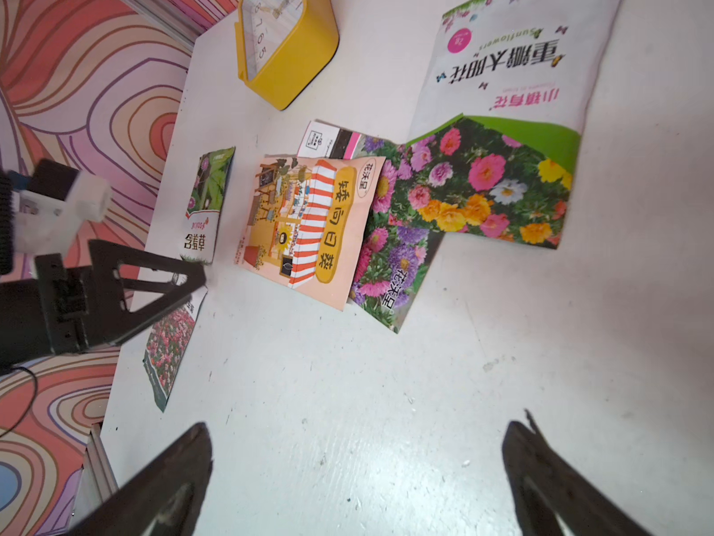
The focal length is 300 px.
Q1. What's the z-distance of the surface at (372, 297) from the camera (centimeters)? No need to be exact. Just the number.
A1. 22

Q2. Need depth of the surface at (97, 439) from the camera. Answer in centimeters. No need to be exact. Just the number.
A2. 54

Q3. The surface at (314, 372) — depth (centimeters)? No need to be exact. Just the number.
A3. 24

